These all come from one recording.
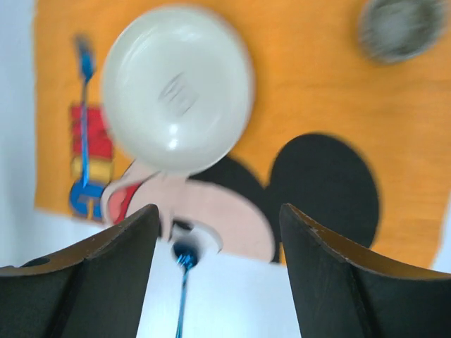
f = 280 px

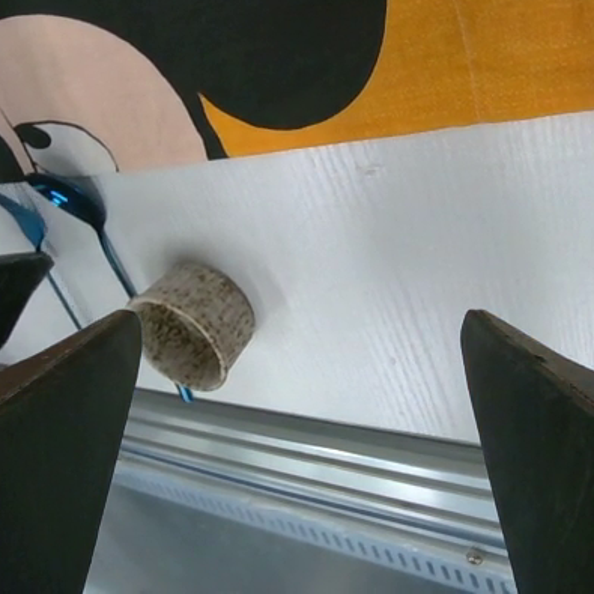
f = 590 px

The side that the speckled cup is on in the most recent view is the left.
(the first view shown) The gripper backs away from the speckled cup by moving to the left.
